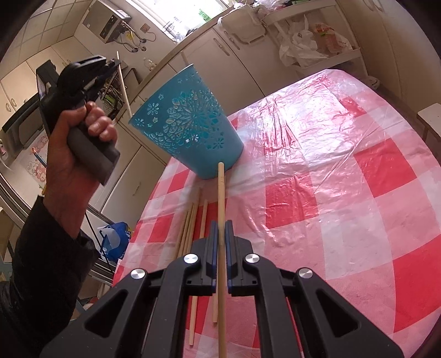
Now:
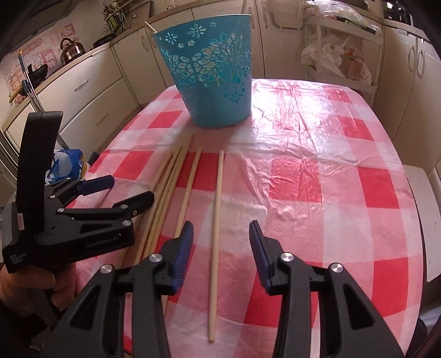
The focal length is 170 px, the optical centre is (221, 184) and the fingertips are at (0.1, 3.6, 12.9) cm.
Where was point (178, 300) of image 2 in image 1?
[202, 331]
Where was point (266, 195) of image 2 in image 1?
[263, 227]
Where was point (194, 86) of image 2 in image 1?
[179, 150]
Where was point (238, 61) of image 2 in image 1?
[201, 113]
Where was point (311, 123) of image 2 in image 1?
[297, 131]
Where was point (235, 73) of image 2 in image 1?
[205, 125]
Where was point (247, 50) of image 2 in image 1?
[206, 97]
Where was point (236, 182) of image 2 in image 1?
[237, 223]
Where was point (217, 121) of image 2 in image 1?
[215, 171]
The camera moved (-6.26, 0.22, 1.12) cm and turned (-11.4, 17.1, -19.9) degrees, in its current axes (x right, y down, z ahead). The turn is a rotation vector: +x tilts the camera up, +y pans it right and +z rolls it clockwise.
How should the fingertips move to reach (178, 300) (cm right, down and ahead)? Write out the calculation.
In image 1: (202, 331)
Lens distortion: too large to triangulate
Estimated depth ≈ 11.2 cm
Right of the camera ≈ -3.6 cm
Down from the camera ≈ 9.6 cm
Offset = (right, down, depth) - fingertips = (-3.6, 9.6, 11.2) - (0.1, 3.6, 12.9) = (-3.7, 6.0, -1.7) cm
Between the fingers? no
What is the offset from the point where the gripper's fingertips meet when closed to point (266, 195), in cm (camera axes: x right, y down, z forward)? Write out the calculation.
In image 1: (263, 227)
Lens distortion: small
Corrected for the turn = (263, 227) rotated by (11.4, -17.1, 19.9) degrees = (201, 195)
Disparity in x = 201 - 266 = -65 px
Pixels from centre = 201 - 221 = -20 px
Depth = (focal length * move right - pixels from centre * move ahead) / disparity = (170 * (-6.26) - (-20) * 1.12) / (-65) = (-1064.2 - (-22.4)) / (-65) = -1041.8 / (-65) = 16.0 cm
Right of the camera = (x - centre x) * depth / focal length = (266 - 221) * 16.0 / 170 = 4.2 cm
Down from the camera = (y - centre y) * depth / focal length = (195 - 184) * 16.0 / 170 = 1.0 cm
Offset = (right, down, depth) - fingertips = (4.2, 1.0, 16.0) - (0.1, 3.6, 12.9) = (4.1, -2.6, 3.1) cm
Between the fingers? no
